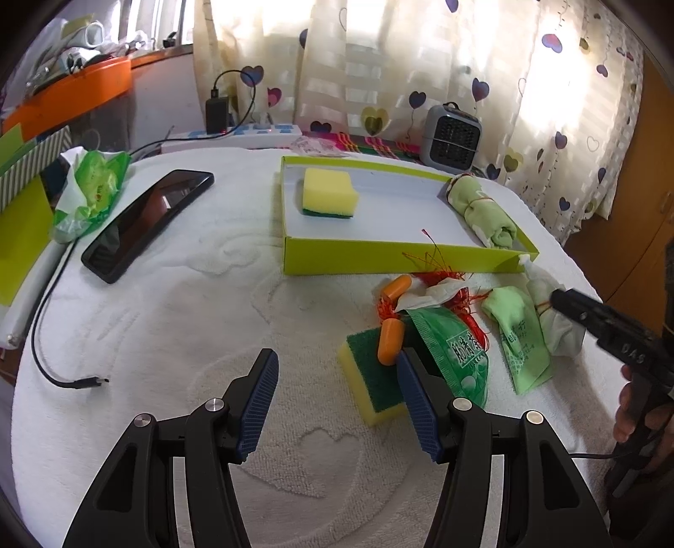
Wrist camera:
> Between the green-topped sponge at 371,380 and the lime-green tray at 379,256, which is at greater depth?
the lime-green tray
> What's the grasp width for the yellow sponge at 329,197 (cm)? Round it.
5 centimetres
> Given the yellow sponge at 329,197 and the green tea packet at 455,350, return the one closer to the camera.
the green tea packet
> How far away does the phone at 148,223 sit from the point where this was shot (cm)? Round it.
19 centimetres
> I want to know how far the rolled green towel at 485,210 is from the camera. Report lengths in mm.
252 millimetres
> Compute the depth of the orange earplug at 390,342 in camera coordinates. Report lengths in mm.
126 millimetres
